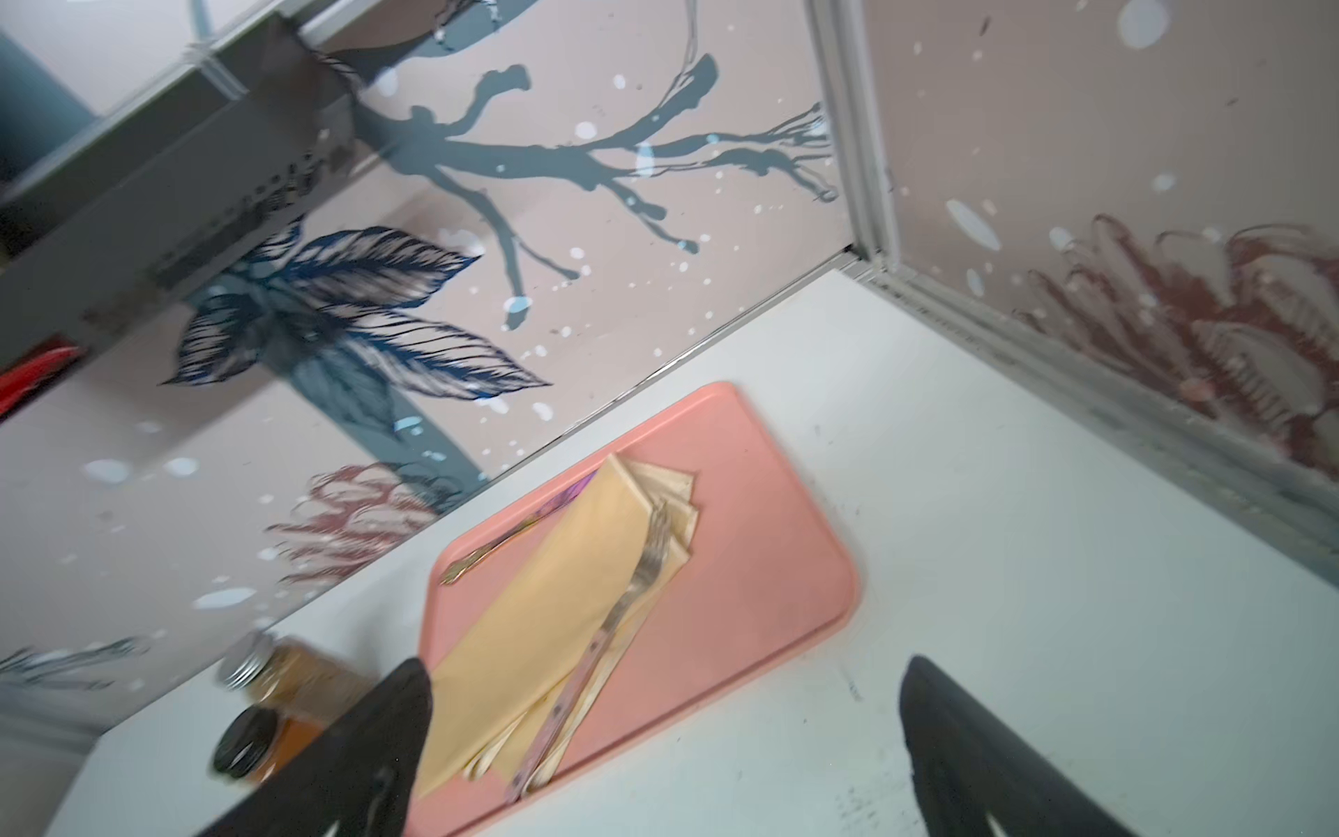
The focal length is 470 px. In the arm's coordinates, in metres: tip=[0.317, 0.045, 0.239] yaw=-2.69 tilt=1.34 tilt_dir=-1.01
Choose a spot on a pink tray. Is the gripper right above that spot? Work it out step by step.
Pink tray: pixel (760, 581)
Spot straight below the gripper: below the image
Gap right in the image: about -0.029 m
Gap up in the image: about 0.146 m
Image right, in the arm's axes = (cos(yaw), sin(yaw)) = (cos(-2.69), sin(-2.69)) = (-0.900, -0.436)
Image up, in the arm's axes = (-sin(yaw), cos(yaw)) = (0.436, -0.900)
Move = gap right * image right + gap up * image up = -0.029 * (-0.900, -0.436) + 0.146 * (0.436, -0.900) = (0.090, -0.119) m
Goal = tip + move = (0.317, 0.045) + (0.090, -0.119) = (0.407, -0.074) m
Length of the move = sqrt(0.090^2 + (-0.119)^2) = 0.149 m
Lined up (within 0.02 m)? 0.149 >= 0.02, so no
